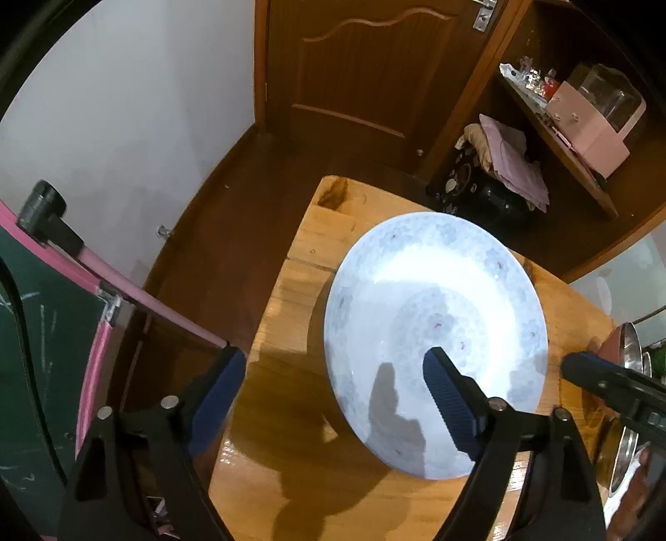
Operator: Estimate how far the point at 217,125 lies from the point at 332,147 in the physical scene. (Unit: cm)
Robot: 58.0 cm
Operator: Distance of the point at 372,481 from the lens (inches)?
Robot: 5.1 in
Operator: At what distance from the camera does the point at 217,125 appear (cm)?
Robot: 80.2 cm
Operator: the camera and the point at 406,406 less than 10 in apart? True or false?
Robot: True
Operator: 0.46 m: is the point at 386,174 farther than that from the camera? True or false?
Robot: True
